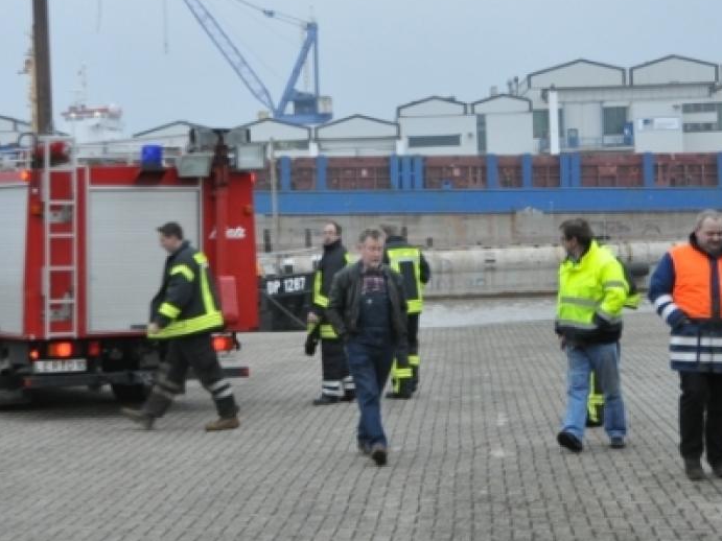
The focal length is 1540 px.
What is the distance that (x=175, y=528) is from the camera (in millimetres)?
8828

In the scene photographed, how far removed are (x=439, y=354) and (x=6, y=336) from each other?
28.8 ft

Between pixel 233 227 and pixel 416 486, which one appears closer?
pixel 416 486

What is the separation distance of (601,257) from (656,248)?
4055 centimetres

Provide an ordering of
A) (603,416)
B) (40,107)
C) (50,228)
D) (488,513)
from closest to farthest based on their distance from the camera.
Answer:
1. (488,513)
2. (603,416)
3. (50,228)
4. (40,107)

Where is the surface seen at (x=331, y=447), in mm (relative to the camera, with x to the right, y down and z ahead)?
(-235, 1425, 12378)

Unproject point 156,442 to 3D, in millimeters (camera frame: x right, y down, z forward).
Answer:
(-1749, 1468, 13111)

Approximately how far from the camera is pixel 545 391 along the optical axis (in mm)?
16465

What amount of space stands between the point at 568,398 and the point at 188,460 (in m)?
2.95

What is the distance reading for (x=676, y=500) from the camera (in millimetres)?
9274

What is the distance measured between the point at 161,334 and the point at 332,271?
8.62 ft

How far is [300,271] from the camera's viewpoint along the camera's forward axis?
44004 millimetres

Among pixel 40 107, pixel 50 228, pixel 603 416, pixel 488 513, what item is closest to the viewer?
pixel 488 513

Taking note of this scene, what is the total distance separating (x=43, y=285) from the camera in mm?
14805

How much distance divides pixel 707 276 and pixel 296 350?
587 inches

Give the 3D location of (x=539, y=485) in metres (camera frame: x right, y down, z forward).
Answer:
(1.15, 1.39, 9.96)

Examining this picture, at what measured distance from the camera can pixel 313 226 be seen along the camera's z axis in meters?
78.8

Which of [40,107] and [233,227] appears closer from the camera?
[233,227]

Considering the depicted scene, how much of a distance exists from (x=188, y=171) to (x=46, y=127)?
1386 centimetres

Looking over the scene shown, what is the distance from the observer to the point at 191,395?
17.5m

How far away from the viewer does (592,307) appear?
11359 mm

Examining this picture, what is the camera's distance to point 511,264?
1918 inches

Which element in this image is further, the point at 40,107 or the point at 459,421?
the point at 40,107
